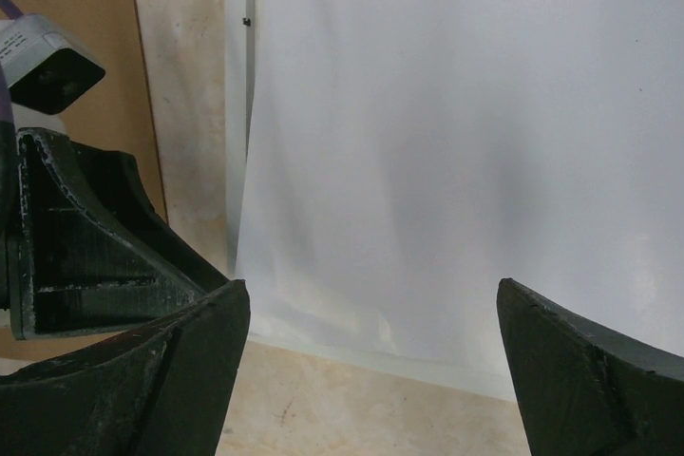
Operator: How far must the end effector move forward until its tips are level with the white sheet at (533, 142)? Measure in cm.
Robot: 11.4 centimetres
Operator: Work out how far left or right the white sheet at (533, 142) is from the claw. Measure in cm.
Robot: Right: 9.2 centimetres
